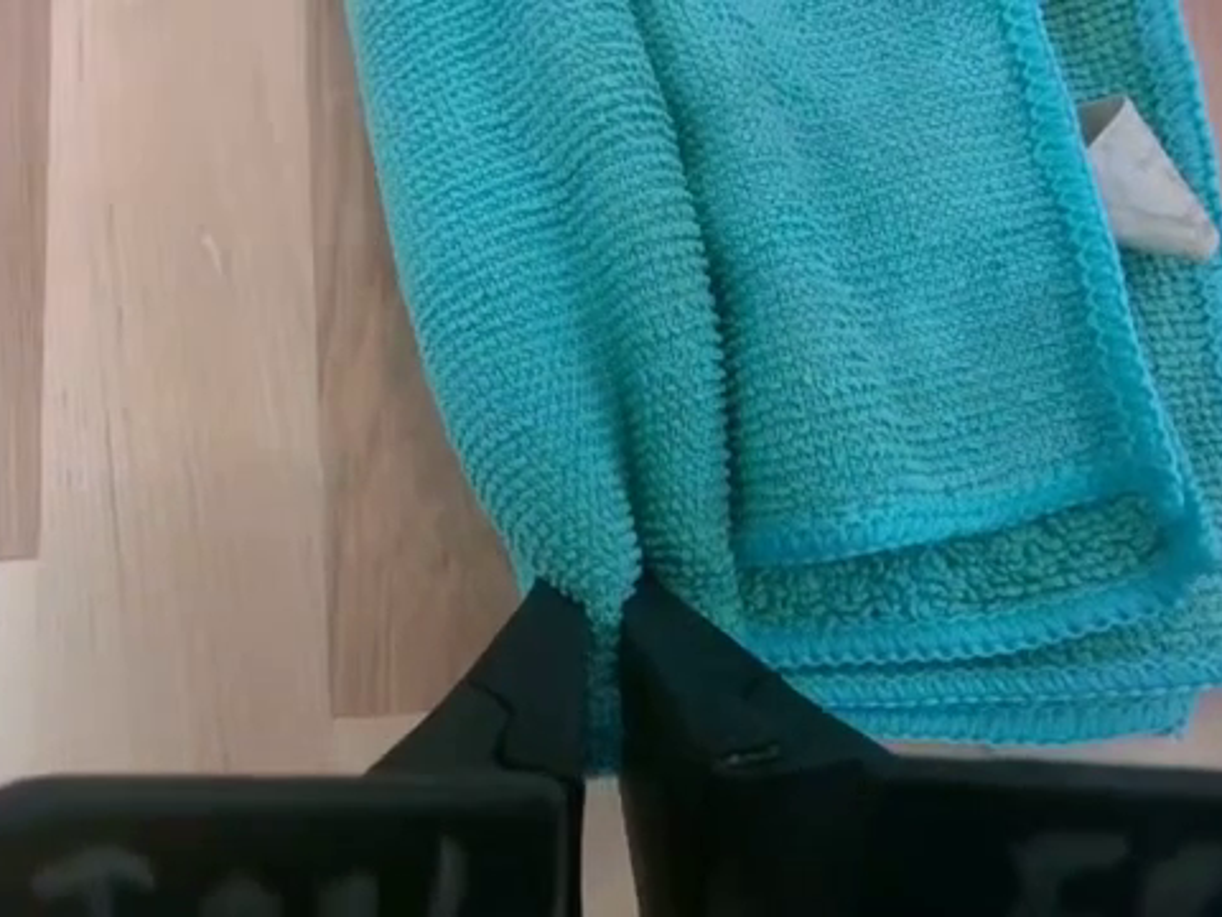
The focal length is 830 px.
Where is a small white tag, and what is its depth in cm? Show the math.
Location: (1139, 169)
Opposite edges: (1098, 99), (1177, 257)
Size in pixels = √((1177 - 1098)² + (257 - 99)²) = 177 px
Actual size ≈ 2.4 cm
Depth = focal length × actual size / size in pixels = 830 × 2.4 / 177 = 11.3 cm
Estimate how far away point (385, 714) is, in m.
0.114
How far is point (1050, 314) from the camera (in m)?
0.110
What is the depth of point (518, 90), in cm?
11.7
